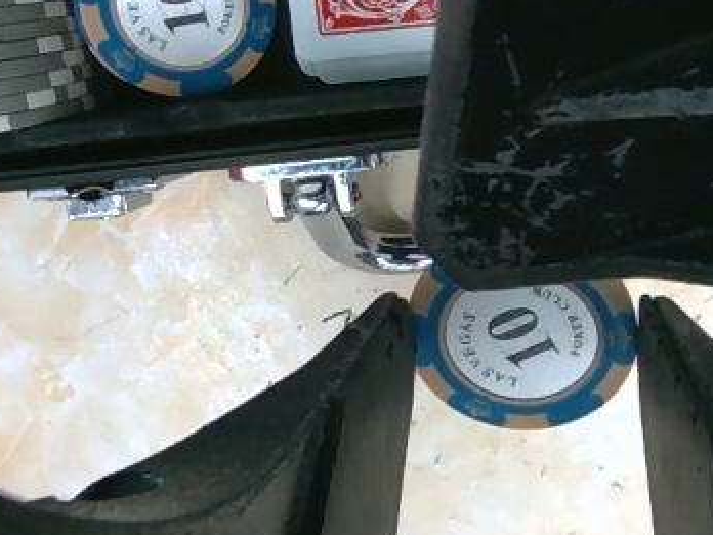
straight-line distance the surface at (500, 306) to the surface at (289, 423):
2.4 inches.
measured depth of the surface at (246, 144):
7.5 inches.
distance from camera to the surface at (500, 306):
5.8 inches.
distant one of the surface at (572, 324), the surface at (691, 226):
The surface at (572, 324).
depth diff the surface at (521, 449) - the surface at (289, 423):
5.7 inches.
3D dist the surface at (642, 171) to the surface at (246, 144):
4.8 inches.
